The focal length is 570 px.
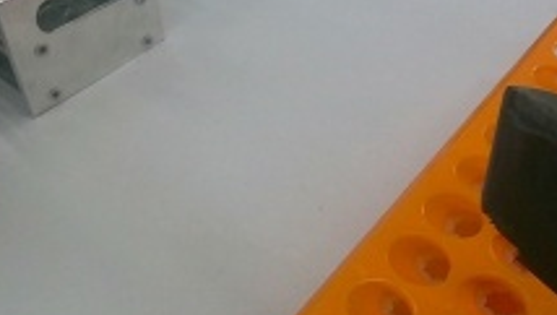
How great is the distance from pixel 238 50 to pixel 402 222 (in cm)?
19.1

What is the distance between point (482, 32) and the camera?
356 mm

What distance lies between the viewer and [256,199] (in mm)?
264

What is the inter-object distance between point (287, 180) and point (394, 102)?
0.264ft

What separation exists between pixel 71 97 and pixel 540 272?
0.283 meters

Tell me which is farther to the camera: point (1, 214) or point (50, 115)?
point (50, 115)

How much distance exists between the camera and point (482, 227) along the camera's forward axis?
0.191 meters

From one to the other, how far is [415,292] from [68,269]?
0.143 m

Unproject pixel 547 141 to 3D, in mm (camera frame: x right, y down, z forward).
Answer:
(36, -2, 83)

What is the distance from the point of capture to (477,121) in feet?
0.746

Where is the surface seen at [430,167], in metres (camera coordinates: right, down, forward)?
(0.053, 0.003, 0.211)

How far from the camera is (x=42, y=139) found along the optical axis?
293 mm

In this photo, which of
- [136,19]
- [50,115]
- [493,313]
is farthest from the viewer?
[136,19]

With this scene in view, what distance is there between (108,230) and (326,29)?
0.194 meters

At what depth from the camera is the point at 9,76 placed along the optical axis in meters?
0.300

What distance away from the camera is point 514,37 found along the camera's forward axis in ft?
1.157

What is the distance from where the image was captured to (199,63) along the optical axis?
34.0cm

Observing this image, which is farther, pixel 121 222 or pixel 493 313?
pixel 121 222

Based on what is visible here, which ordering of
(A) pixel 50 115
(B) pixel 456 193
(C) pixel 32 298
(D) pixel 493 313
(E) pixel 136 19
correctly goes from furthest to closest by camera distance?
(E) pixel 136 19, (A) pixel 50 115, (C) pixel 32 298, (B) pixel 456 193, (D) pixel 493 313

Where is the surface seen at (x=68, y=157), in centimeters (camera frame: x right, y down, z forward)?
(-10.9, 0.0, 28.4)

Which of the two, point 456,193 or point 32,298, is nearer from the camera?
point 456,193

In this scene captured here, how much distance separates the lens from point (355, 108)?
30.9 centimetres

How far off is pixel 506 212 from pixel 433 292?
88mm
